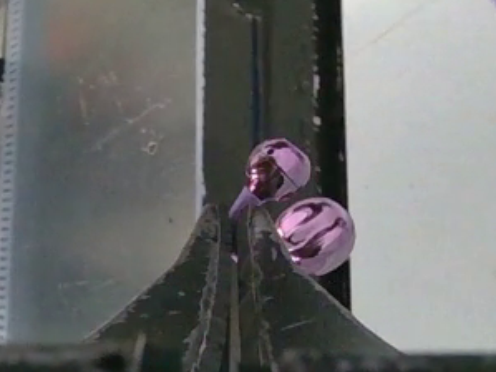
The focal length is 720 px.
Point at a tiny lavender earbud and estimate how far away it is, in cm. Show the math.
Location: (277, 165)
Edges: (256, 146), (274, 200)
Size in pixels = √((274 − 256)² + (200 − 146)²) = 57 px
True size ≈ 1.2 cm
Depth = focal length × true size / size in pixels = 720 × 1.2 / 57 = 15.2 cm
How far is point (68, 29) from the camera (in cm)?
76.1
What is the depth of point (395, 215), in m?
0.43
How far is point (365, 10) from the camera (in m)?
0.47
